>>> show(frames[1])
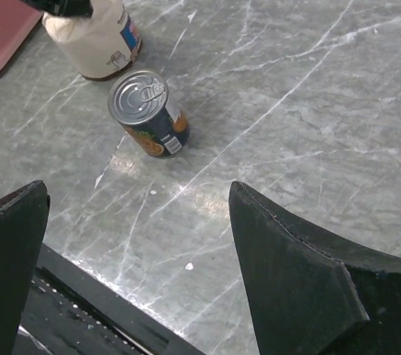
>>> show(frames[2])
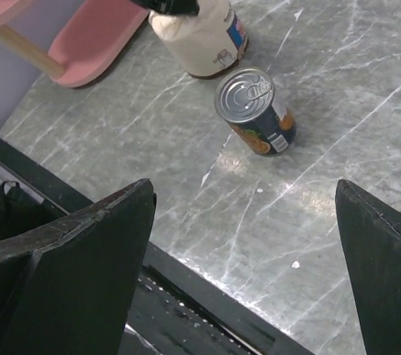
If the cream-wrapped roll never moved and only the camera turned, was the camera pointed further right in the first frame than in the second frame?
yes

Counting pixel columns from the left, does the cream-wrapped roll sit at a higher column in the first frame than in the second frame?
no

